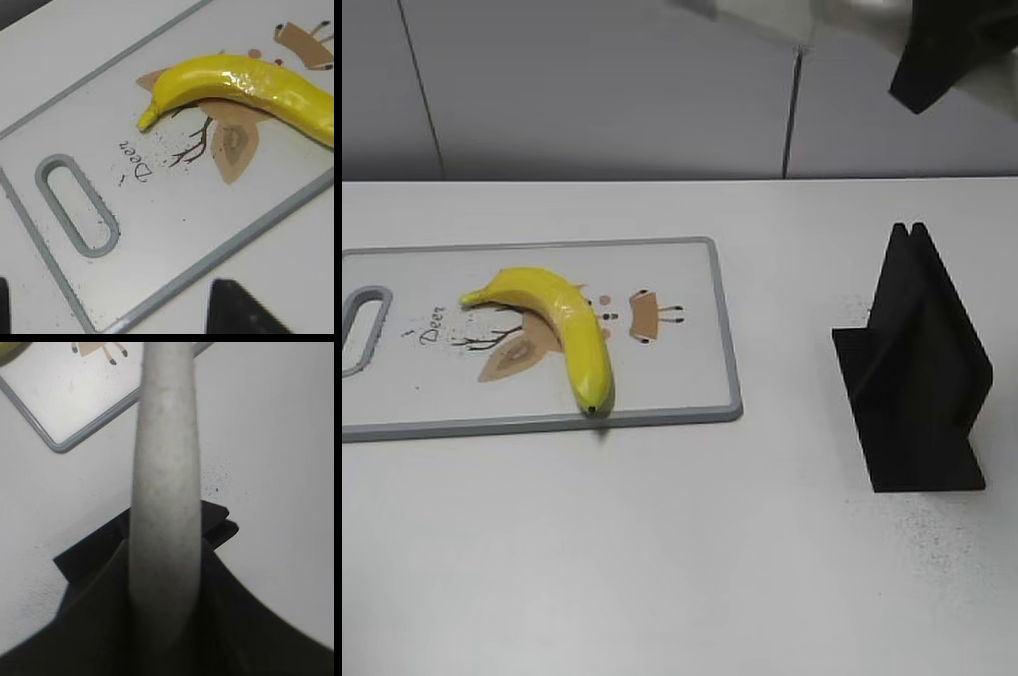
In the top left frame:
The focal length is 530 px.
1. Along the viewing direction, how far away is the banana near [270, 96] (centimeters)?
44.0 cm.
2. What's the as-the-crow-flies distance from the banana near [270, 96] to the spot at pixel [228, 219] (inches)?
4.0 in.
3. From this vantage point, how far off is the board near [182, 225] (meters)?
0.428 m.
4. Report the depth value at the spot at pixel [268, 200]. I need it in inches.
16.9 in.
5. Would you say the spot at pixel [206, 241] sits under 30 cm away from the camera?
No.
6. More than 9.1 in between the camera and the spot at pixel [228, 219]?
Yes.
